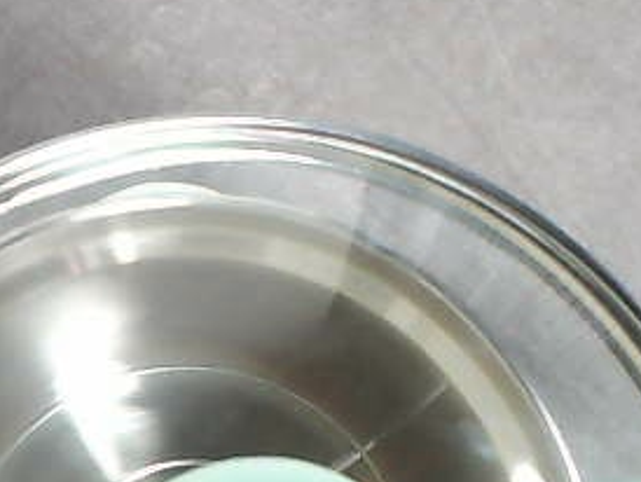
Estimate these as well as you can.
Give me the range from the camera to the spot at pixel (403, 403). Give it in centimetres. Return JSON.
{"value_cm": 19.4}
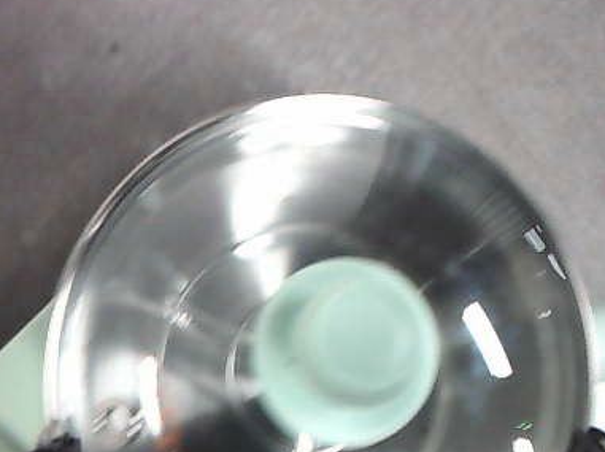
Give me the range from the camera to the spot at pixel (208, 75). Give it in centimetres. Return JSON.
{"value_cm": 38.1}
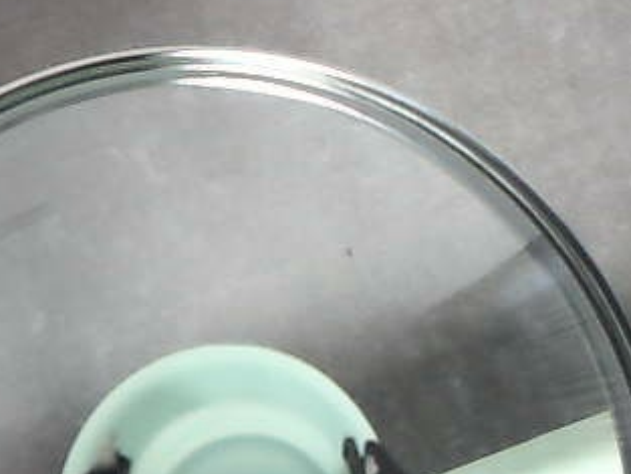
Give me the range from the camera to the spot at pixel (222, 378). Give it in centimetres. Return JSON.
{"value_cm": 11.4}
